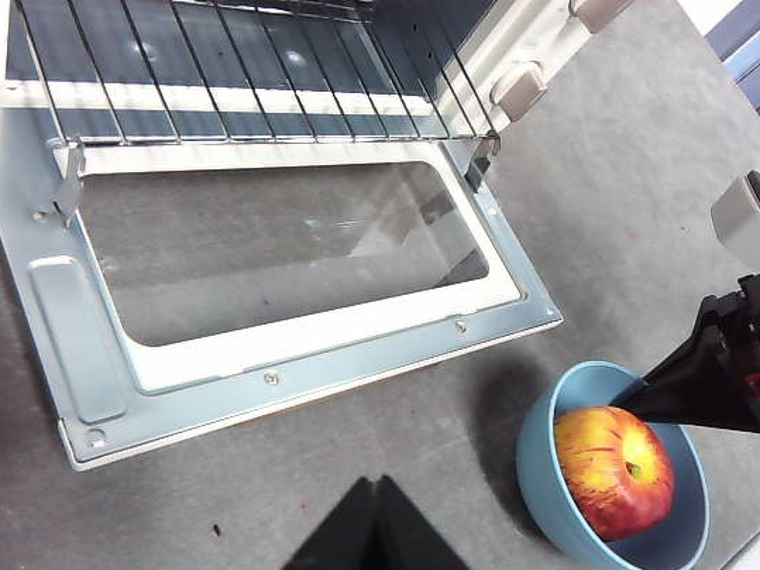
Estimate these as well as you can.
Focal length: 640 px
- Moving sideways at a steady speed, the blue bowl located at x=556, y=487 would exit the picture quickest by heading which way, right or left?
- Right
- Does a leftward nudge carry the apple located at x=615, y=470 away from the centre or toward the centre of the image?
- Toward the centre
